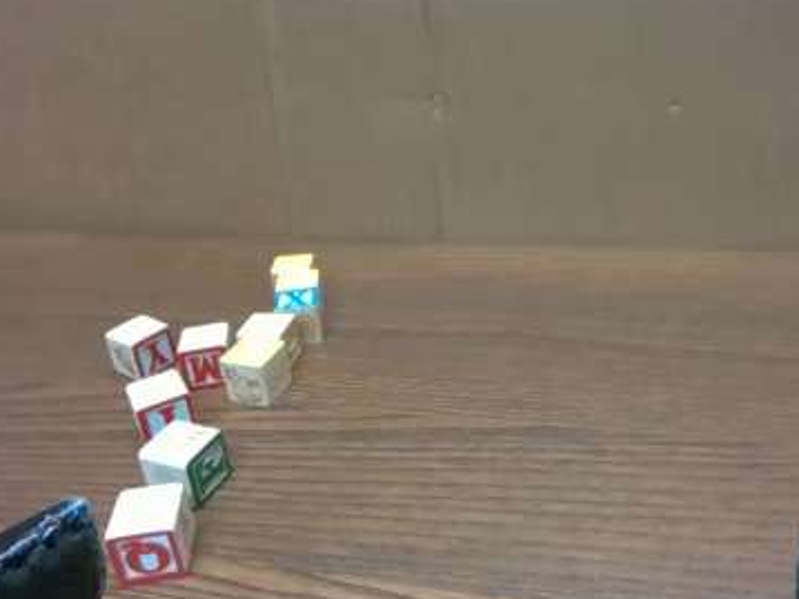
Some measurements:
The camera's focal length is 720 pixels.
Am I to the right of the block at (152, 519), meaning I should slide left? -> Yep.
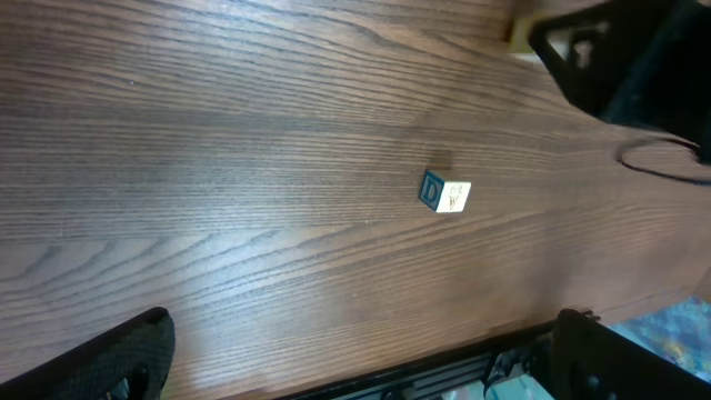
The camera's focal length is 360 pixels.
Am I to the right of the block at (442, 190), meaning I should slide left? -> Nope.
